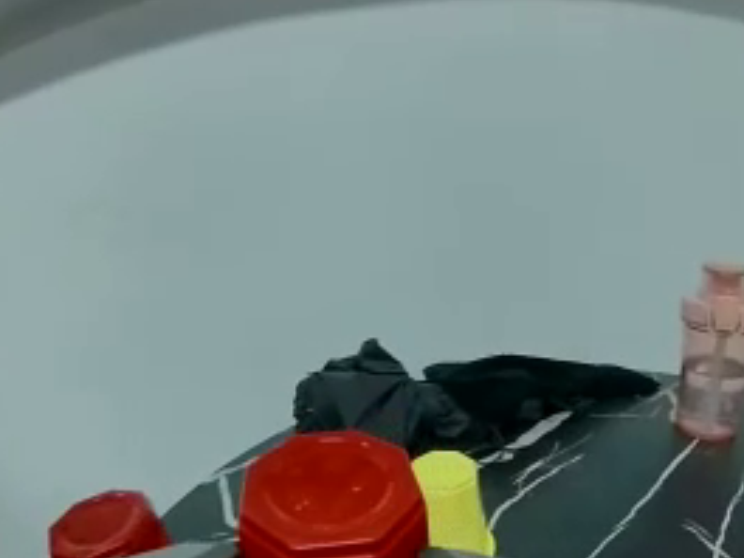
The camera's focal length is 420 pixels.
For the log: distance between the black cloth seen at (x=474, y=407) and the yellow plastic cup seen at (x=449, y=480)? 7.2 inches
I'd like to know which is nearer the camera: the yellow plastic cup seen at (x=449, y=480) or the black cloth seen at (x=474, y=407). the yellow plastic cup
